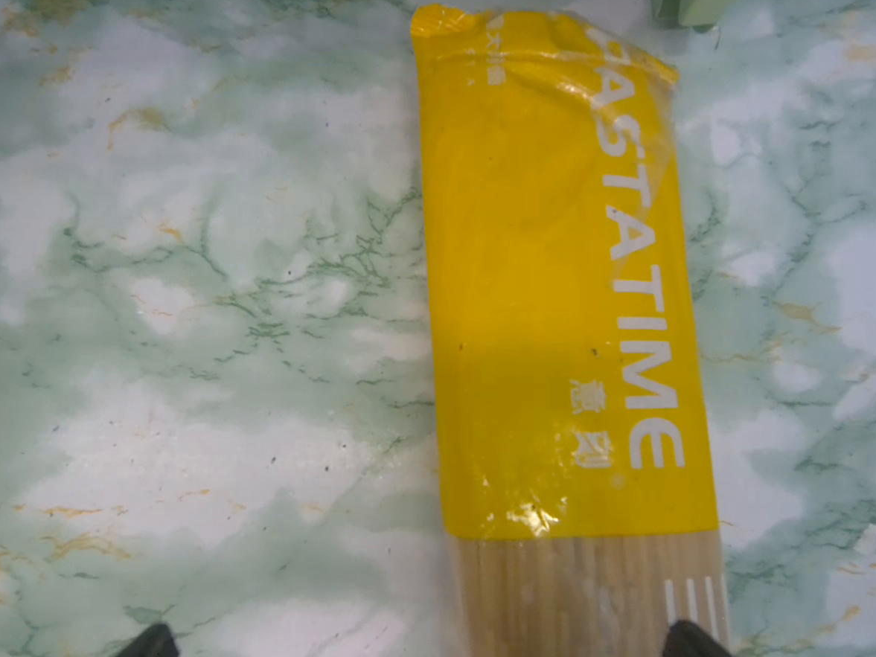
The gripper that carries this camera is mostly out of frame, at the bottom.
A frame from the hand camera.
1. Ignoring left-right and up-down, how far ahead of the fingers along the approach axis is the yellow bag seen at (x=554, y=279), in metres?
0.071 metres.
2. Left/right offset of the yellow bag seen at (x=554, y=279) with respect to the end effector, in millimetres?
39 millimetres to the right.
